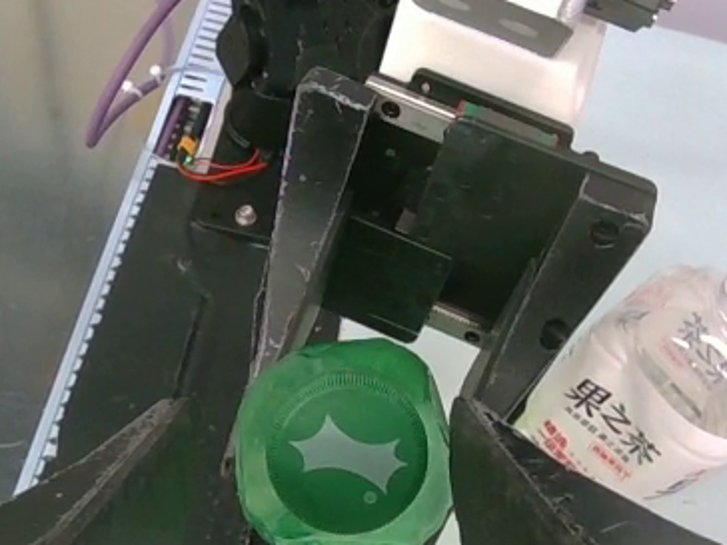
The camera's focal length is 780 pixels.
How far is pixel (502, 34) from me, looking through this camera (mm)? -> ~216 mm.
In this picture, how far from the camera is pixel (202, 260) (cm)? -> ~51.5 cm.
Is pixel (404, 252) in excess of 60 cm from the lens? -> Nope.
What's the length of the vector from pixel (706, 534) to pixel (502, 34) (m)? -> ~0.393 m.
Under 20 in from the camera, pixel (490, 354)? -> Yep.
